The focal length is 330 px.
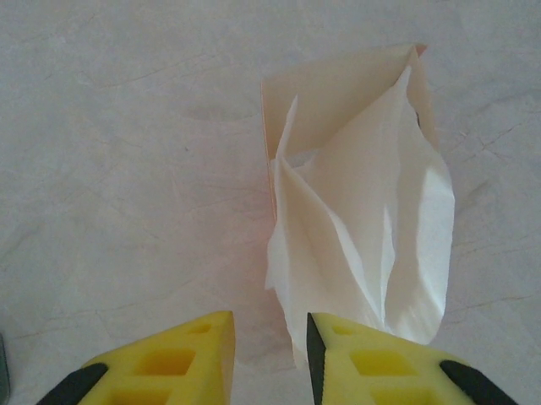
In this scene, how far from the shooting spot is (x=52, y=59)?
226 millimetres

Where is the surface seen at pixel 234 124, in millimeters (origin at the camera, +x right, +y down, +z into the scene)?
(-21, -51, 215)

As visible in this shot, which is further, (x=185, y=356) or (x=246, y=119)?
(x=246, y=119)

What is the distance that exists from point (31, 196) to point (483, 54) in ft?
1.012

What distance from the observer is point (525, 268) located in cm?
19.5

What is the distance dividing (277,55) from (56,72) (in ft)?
0.497

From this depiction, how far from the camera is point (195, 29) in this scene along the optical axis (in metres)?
0.227

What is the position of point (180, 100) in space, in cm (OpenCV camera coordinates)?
(-5.7, -6.8, 21.8)

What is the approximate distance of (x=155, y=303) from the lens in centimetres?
19.8

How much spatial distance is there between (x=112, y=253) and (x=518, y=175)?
0.256 m

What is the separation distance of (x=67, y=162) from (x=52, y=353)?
0.117m

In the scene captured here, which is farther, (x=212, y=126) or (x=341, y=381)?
(x=212, y=126)

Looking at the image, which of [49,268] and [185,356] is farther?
[49,268]

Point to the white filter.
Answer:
[364, 236]

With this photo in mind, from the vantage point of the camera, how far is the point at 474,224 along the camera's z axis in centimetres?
20.0

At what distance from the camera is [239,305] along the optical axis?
7.73 inches

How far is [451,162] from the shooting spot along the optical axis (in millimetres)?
206

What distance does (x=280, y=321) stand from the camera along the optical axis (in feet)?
0.637
